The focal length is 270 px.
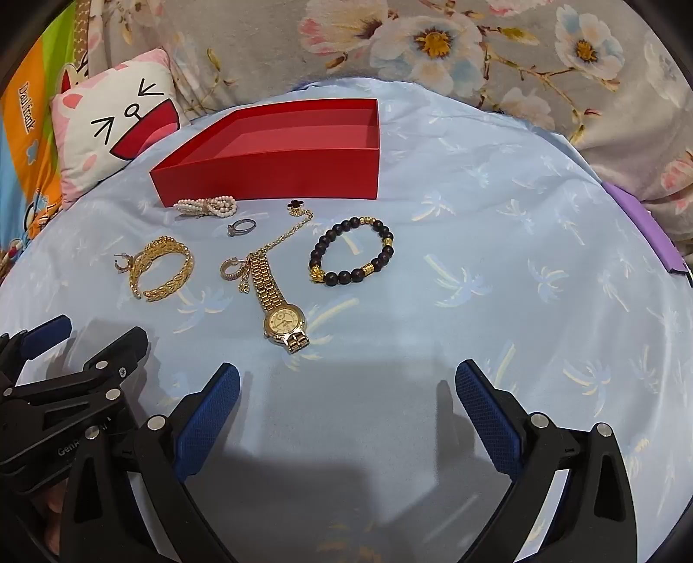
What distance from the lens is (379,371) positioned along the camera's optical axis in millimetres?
130

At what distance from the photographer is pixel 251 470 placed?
97mm

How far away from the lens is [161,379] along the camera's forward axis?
0.122 m

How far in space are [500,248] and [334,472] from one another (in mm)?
195

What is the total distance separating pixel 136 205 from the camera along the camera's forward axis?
0.855 feet

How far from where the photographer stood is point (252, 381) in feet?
0.414

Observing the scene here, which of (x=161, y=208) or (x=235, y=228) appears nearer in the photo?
(x=235, y=228)

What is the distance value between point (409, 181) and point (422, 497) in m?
0.267

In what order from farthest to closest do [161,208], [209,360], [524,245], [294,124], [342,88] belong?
[342,88] > [294,124] > [161,208] > [524,245] > [209,360]

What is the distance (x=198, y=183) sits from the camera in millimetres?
222

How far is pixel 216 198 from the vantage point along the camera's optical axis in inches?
8.76

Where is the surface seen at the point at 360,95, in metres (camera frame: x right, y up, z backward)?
(0.023, 0.375, -0.412)

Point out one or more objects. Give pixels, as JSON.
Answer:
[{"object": "bead bracelet", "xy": [352, 250]}]

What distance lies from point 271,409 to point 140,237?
229 millimetres

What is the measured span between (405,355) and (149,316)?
6.74 inches

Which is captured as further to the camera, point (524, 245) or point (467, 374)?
point (524, 245)

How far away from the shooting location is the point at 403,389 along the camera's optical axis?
124 mm

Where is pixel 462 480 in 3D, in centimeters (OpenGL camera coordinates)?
(5.2, -8.6, -9.1)
